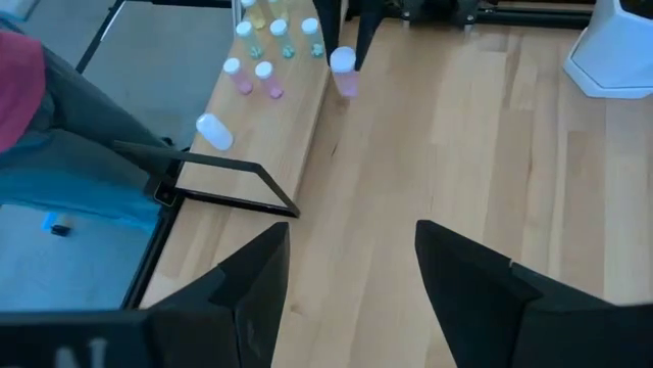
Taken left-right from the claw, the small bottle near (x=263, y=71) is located 4.1 inches to the left.
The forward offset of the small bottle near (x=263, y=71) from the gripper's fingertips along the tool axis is 16.6 inches.
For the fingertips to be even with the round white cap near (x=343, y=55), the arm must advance 10.4 inches.
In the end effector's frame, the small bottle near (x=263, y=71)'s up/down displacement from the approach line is 1.5 inches up.
